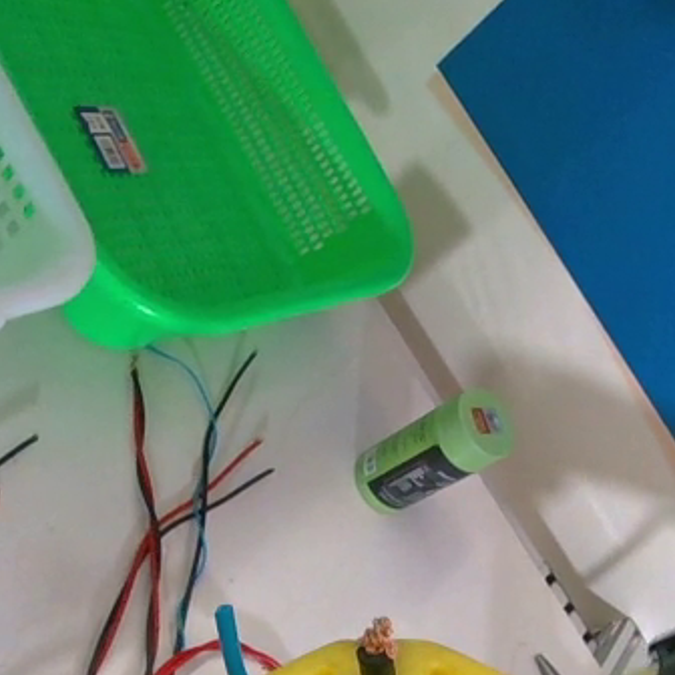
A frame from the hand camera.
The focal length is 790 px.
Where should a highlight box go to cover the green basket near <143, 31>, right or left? Left.
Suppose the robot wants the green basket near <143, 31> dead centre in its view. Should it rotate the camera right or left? Left.
